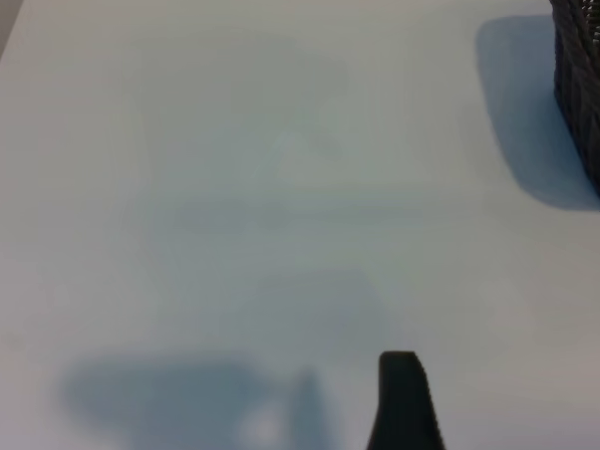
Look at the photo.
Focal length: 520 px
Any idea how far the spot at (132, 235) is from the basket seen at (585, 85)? 25.4 centimeters.
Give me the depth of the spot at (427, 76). 34.9 centimeters.
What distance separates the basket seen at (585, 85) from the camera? 27.3 centimeters.
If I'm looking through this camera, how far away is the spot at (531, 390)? 23.7 centimeters.
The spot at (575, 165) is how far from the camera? 30.8 centimeters.
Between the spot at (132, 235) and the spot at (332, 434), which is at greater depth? The spot at (132, 235).
